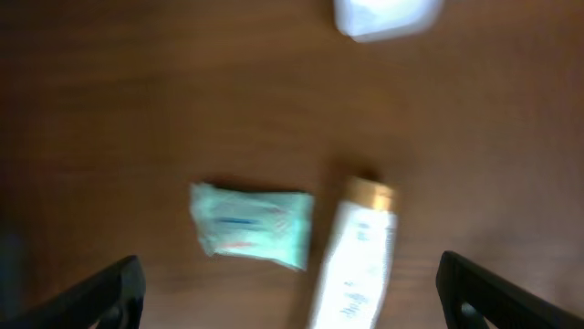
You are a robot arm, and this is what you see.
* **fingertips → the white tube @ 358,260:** 220 mm
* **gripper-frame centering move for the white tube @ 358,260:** right by 66 mm and down by 143 mm
